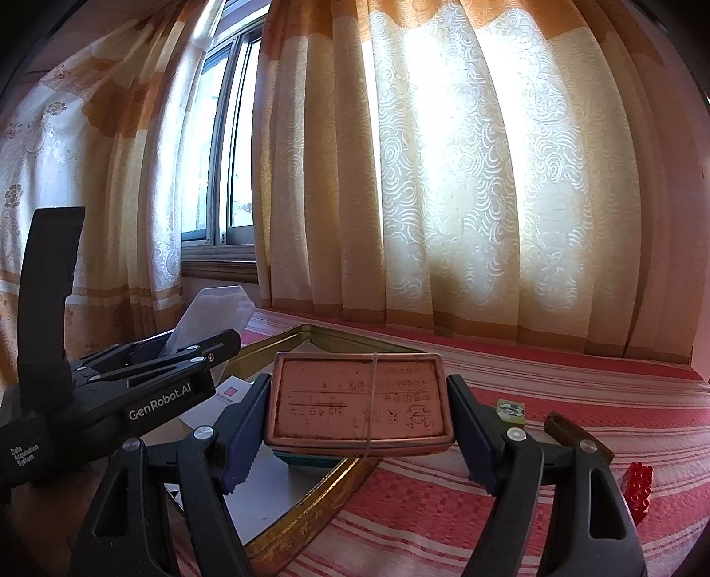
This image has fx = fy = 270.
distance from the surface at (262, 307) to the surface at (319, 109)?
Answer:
48.3 centimetres
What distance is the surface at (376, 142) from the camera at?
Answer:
43.8 centimetres
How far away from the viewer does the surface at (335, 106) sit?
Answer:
42.6 centimetres
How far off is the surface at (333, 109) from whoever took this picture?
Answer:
43.8 centimetres
